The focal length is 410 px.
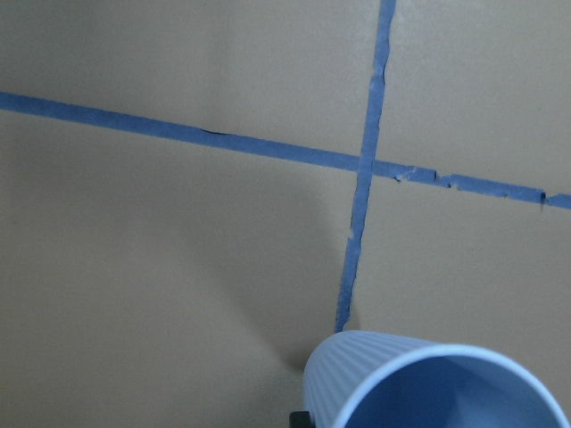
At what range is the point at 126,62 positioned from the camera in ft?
0.802

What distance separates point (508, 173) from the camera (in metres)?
0.277

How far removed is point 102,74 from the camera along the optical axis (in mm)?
243

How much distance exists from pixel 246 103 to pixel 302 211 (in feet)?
0.244

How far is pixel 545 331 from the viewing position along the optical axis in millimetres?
281

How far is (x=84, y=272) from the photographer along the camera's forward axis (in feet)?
0.793

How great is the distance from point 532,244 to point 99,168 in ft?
0.924

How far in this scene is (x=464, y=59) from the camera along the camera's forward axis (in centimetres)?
27.2

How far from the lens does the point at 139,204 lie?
24.6cm

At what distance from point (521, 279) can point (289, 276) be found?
0.158m

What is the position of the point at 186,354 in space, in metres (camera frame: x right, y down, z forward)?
(-0.060, 0.083, 0.249)

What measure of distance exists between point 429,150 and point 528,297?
12.1cm

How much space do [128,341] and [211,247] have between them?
7.3 cm

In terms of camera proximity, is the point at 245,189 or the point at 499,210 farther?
the point at 499,210

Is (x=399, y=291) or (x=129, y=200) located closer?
(x=129, y=200)

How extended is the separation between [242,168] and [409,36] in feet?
0.452

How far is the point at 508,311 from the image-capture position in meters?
0.278

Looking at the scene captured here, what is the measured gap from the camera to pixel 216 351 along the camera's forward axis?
252 millimetres

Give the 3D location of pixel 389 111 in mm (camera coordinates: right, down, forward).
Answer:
(66, -68, 266)

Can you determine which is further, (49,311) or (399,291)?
(399,291)

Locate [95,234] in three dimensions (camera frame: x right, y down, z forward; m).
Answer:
(-0.111, 0.010, 0.242)
